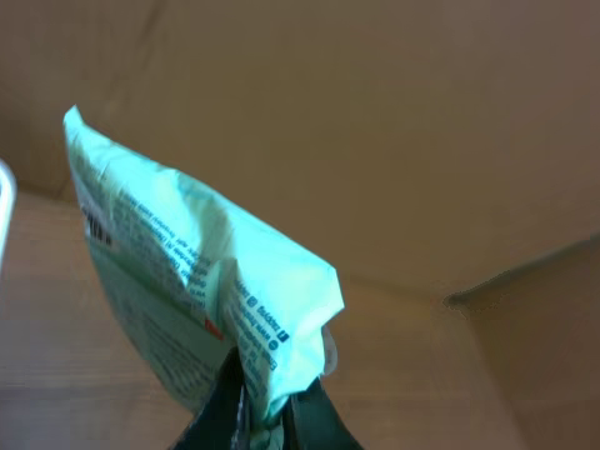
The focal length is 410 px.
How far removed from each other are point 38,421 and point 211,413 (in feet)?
0.856

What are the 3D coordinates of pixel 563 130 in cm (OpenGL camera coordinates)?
(27.1, 9.8, -44.0)

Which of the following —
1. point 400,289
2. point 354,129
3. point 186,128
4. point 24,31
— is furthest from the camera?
point 400,289

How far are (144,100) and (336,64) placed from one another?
0.151 m

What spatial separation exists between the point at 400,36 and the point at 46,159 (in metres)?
0.302

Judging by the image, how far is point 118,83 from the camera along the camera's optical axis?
285 millimetres

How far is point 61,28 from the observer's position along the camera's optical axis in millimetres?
244

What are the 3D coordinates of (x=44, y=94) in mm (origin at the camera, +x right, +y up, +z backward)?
(-186, 95, -278)

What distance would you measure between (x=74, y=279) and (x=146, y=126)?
13.7 cm

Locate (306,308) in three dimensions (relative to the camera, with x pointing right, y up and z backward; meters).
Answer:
(0.001, -0.017, -0.082)

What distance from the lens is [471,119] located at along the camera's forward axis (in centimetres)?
39.8

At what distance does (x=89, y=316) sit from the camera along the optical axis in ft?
0.998

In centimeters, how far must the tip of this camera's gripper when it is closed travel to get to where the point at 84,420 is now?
24.3

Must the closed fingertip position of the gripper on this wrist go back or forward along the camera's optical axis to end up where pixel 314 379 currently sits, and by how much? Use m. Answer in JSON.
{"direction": "back", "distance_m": 0.017}

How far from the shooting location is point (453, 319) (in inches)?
27.84

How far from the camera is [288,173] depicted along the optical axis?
1.353ft

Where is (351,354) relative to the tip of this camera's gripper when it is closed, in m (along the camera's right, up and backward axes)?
(0.069, -0.119, -0.394)

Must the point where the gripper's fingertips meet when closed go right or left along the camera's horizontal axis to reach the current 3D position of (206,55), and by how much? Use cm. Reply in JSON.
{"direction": "left", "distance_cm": 5.9}

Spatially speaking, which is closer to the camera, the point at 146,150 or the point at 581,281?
the point at 146,150

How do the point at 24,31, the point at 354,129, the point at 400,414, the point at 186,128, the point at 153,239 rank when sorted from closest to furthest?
the point at 153,239 < the point at 24,31 < the point at 186,128 < the point at 354,129 < the point at 400,414

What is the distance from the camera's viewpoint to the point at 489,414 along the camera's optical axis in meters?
0.623

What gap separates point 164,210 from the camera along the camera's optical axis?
0.101 metres

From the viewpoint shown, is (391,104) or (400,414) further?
(400,414)

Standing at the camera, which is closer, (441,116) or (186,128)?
(186,128)

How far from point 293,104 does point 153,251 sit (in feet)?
0.859

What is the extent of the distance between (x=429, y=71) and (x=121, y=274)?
30.6 cm

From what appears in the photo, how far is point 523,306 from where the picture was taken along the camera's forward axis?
72.2 cm
